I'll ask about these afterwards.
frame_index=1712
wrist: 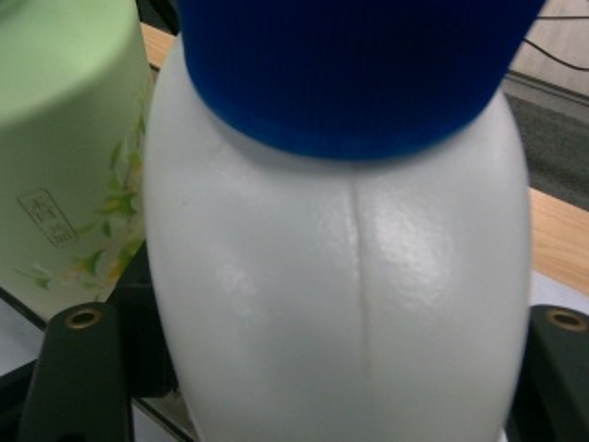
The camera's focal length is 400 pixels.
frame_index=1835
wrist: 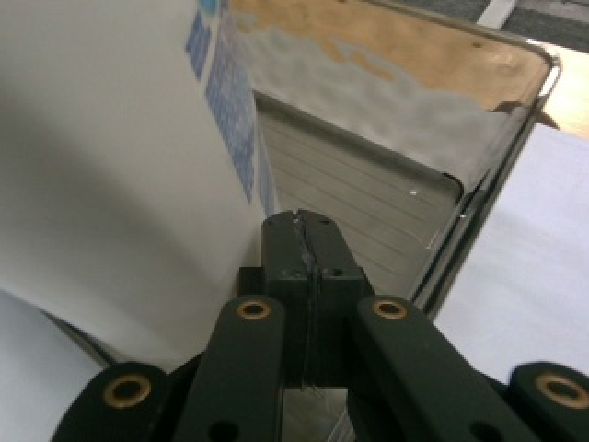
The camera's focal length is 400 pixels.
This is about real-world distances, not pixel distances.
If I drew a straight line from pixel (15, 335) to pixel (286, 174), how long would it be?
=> 14.6 cm.
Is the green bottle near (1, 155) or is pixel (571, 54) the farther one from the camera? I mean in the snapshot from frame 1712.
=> Pixel (571, 54).
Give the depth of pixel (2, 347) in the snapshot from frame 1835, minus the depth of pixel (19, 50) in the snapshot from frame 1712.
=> 8.7 cm.
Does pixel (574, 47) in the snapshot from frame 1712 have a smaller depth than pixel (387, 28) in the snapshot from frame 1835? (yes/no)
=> No.
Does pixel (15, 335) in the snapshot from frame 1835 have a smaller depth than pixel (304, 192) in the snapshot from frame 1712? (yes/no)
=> No.
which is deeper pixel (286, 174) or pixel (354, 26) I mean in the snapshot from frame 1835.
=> Pixel (286, 174).
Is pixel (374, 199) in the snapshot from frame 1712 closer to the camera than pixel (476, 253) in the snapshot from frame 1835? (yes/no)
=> Yes.
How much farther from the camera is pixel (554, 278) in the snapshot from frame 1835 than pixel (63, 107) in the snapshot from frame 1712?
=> 9.5 cm.
